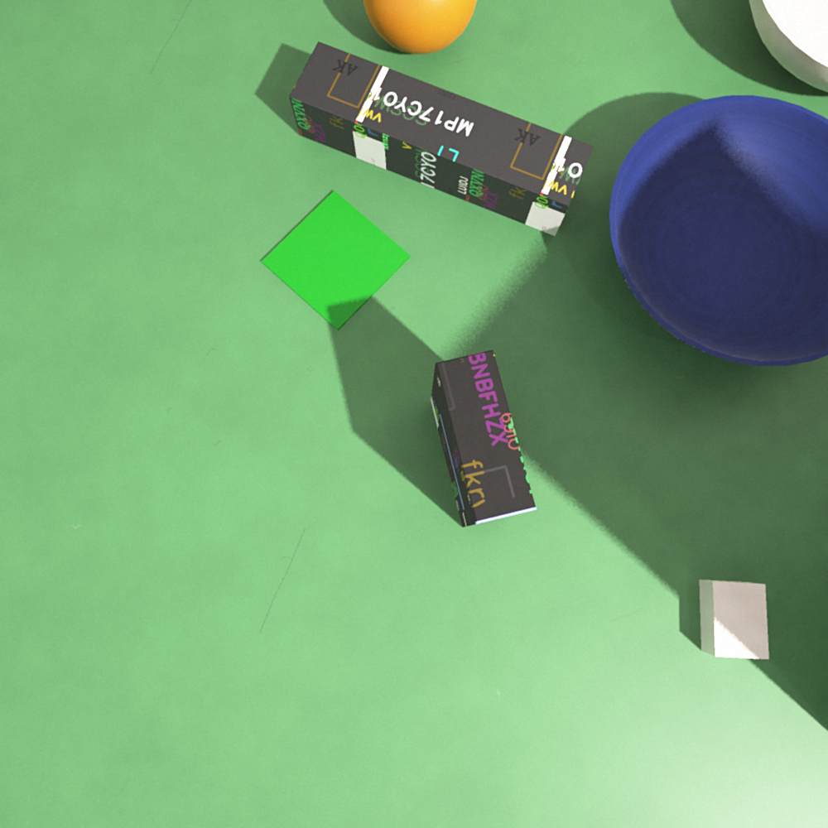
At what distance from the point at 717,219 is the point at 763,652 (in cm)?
25.9

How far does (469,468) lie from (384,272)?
0.529 ft

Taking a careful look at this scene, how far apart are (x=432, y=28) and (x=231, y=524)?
1.056 ft

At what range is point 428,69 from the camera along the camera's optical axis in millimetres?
434

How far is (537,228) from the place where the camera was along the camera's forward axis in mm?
411

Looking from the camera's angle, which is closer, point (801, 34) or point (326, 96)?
point (326, 96)

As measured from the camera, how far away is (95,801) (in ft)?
1.143

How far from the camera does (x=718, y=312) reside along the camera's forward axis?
397 millimetres

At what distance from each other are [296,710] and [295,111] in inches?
13.88

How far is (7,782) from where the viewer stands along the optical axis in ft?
1.148

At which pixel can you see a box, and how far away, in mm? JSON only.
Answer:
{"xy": [479, 440], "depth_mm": 300}

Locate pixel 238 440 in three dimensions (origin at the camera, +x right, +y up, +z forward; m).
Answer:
(-0.105, -0.016, 0.386)

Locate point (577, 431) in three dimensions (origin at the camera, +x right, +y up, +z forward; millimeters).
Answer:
(98, -11, 387)

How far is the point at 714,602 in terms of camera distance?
1.154 ft

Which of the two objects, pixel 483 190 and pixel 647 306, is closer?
pixel 647 306

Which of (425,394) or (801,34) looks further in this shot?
(801,34)

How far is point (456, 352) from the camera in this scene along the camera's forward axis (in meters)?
0.397

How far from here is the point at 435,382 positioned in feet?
1.091
